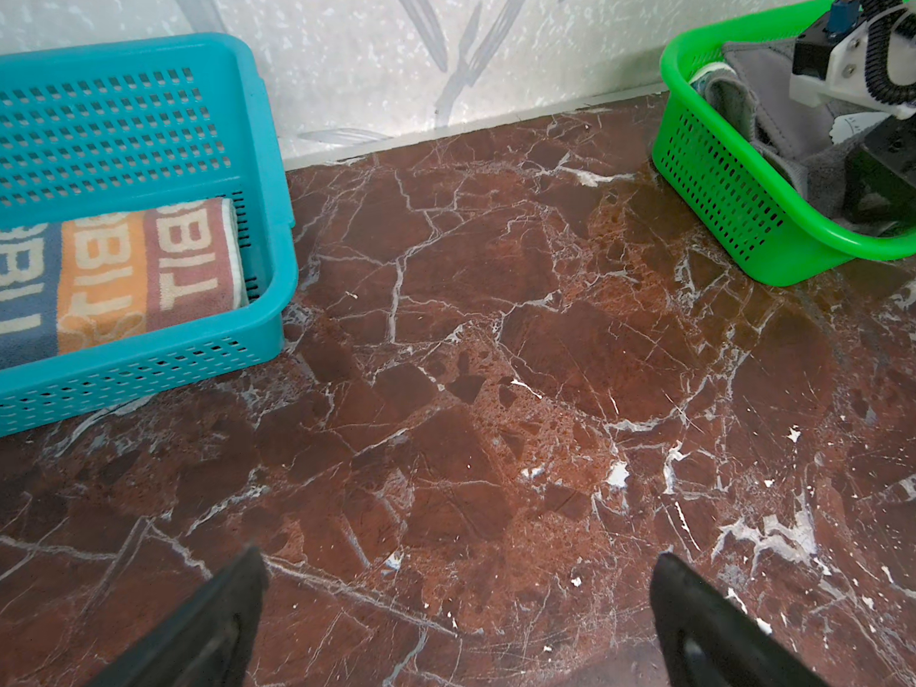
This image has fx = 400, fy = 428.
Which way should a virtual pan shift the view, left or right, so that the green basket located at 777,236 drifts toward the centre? right
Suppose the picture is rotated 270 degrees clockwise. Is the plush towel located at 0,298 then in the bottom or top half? bottom
